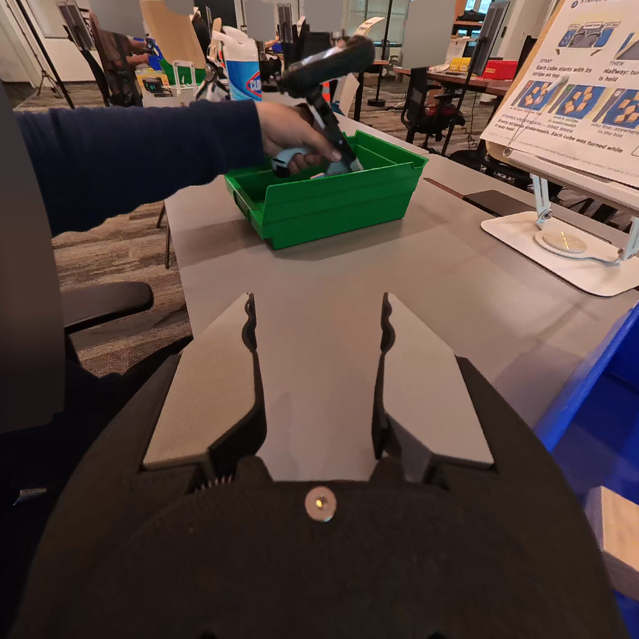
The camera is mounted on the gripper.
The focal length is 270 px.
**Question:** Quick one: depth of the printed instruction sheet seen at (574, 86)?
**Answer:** 33.7 cm

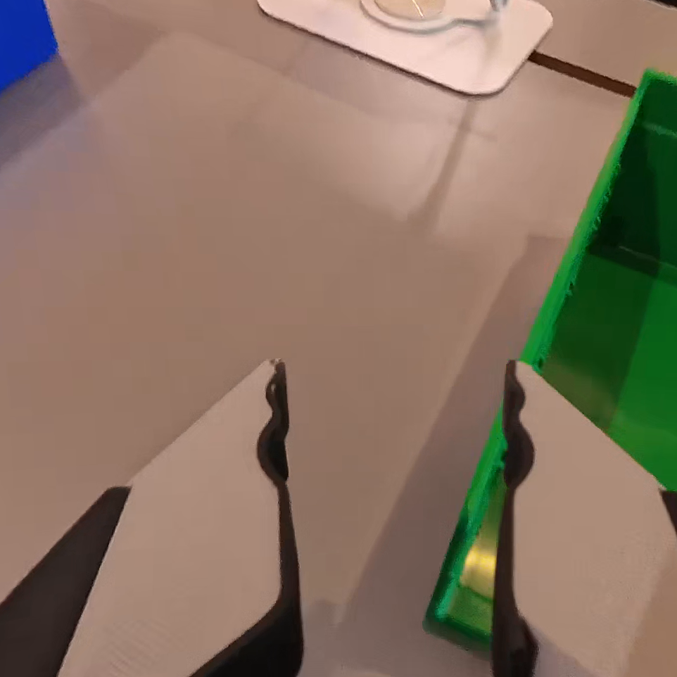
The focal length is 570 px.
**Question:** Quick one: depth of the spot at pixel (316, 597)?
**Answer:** 23.7 cm

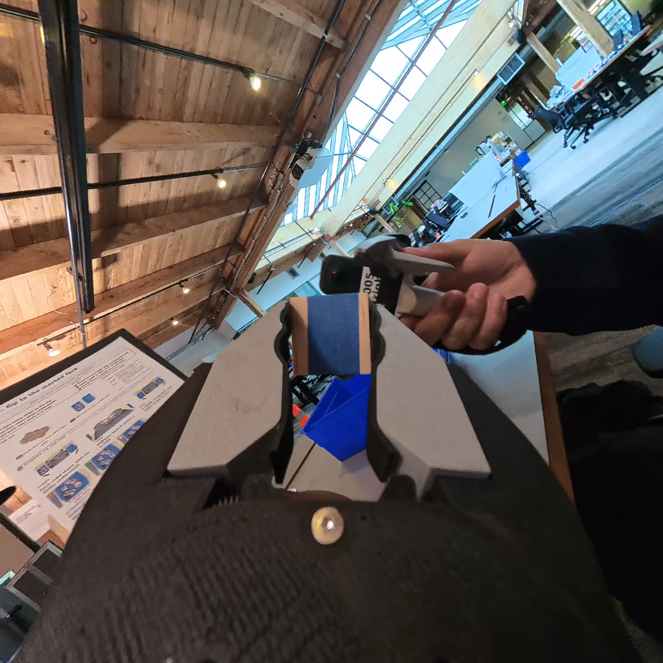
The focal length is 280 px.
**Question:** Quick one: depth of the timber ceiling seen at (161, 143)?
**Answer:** 256.9 cm

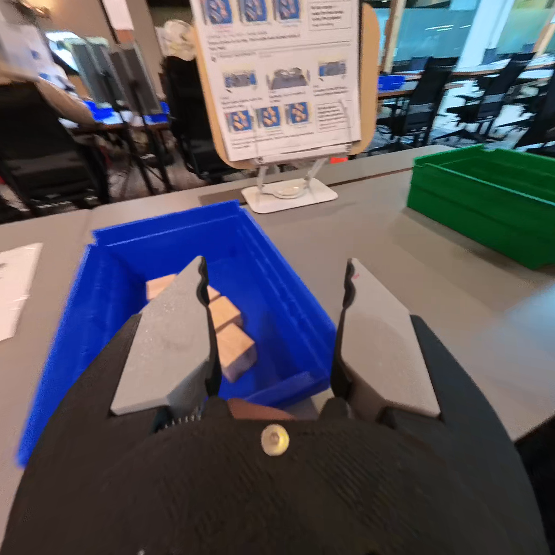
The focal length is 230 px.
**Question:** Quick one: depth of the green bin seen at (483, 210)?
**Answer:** 40.1 cm

